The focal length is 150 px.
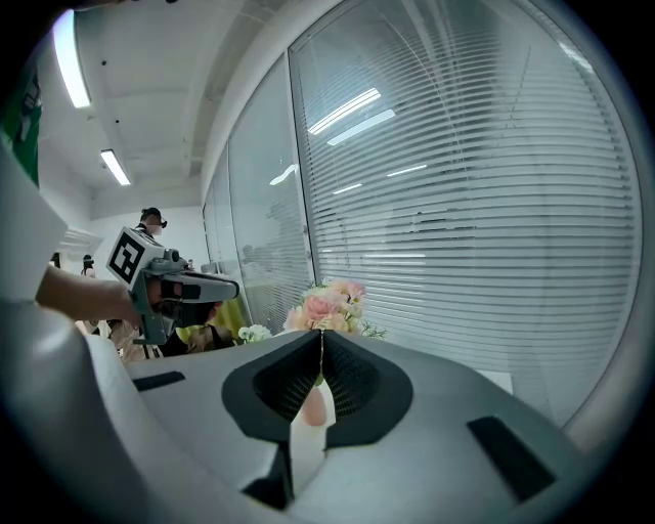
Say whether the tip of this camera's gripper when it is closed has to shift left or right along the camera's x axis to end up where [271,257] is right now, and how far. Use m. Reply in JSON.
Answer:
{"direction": "left", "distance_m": 0.321}

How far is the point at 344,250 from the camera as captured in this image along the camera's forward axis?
21.13 inches

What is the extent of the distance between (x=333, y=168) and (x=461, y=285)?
1.740 ft

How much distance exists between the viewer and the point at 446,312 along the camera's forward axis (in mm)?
334

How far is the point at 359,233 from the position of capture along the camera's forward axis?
0.48 m

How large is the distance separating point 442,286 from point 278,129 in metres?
0.98

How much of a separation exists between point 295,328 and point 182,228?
463.0cm

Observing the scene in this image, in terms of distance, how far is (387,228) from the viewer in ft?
1.38

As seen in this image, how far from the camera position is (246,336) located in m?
0.50

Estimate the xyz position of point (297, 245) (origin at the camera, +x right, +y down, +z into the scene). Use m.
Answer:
(-0.132, -0.060, 0.701)

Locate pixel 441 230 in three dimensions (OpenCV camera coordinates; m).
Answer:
(0.281, -0.067, 0.323)

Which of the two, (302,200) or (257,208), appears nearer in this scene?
(302,200)

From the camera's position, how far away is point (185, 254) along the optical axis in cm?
309.2

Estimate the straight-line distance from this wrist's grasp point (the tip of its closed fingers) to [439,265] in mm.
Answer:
374

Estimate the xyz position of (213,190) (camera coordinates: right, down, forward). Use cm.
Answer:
(-175.9, -105.0, 199.1)

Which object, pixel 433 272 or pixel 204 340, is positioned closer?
pixel 433 272

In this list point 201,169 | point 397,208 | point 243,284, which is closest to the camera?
point 397,208

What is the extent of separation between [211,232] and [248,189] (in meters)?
2.34

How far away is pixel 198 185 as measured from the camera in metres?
3.21

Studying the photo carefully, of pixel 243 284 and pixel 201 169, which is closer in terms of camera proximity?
pixel 243 284

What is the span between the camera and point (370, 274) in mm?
480

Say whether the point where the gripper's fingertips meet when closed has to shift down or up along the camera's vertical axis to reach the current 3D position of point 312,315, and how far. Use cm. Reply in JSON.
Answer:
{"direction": "down", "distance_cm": 3.0}

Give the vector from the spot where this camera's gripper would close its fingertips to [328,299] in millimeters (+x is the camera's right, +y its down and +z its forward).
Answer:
(10, 8, 116)

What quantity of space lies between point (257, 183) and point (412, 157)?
2.941 feet

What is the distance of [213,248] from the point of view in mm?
2672

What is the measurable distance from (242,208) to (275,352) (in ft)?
4.39

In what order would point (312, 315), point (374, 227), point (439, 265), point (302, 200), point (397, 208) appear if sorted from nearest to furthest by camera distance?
point (312, 315) → point (439, 265) → point (397, 208) → point (374, 227) → point (302, 200)
